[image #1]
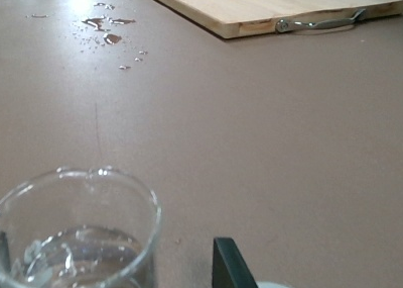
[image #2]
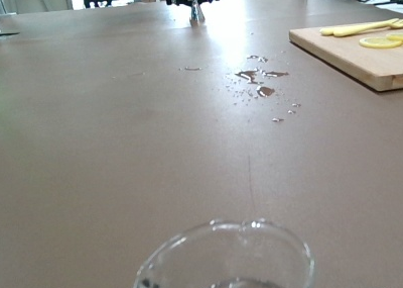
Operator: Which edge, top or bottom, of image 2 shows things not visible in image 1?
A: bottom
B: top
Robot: B
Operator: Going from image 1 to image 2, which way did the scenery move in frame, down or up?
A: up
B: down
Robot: B
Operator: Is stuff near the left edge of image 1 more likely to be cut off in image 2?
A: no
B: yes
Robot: A
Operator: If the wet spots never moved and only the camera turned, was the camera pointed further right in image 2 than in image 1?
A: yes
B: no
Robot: B
